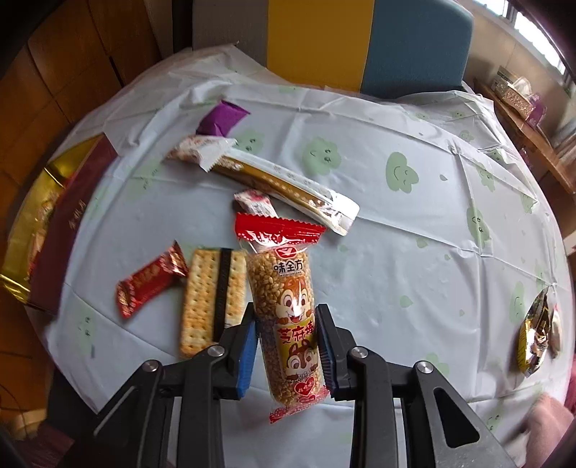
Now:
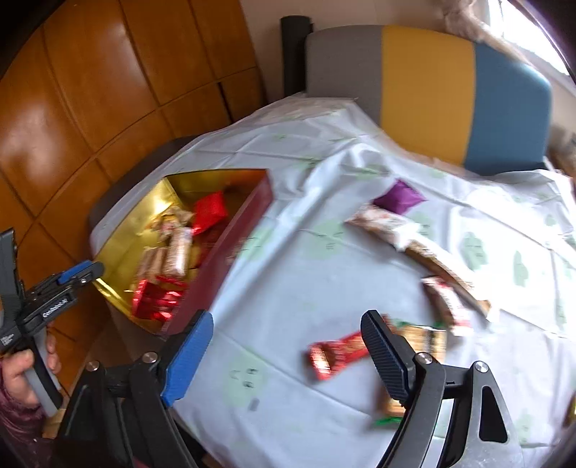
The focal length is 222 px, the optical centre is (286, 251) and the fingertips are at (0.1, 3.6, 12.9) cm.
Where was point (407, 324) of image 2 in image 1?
[198, 248]
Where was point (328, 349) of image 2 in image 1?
[126, 286]
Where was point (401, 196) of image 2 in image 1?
[219, 115]
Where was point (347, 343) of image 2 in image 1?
[137, 277]
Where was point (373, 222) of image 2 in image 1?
[182, 149]
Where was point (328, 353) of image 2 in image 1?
[126, 290]
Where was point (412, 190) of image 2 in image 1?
[234, 107]
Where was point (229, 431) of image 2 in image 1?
[87, 380]
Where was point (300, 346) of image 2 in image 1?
[113, 288]
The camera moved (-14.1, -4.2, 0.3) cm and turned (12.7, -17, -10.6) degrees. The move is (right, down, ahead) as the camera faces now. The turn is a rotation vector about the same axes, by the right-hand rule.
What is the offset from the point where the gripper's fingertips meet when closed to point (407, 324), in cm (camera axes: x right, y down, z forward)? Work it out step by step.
Match in image 1: (198, 248)
Lens distortion: too large to triangulate
Estimated depth: about 18.5 cm
Right of the camera: about 11.8 cm
Down from the camera: about 7.2 cm
From the fingertips = (right, down, depth) - fingertips = (11.8, 7.2, 18.5) - (0.1, 3.6, 12.9) = (11.7, 3.6, 5.6) cm
Between the fingers? no
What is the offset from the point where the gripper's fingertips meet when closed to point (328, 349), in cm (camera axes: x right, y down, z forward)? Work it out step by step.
Match in image 1: (126, 286)
Lens distortion: too large to triangulate
Estimated depth: about 18.6 cm
Right of the camera: about 3.8 cm
Down from the camera: about 9.0 cm
From the fingertips = (right, down, depth) - fingertips = (3.8, 9.0, 18.6) - (0.1, 3.6, 12.9) = (3.7, 5.4, 5.7) cm
Between the fingers? no
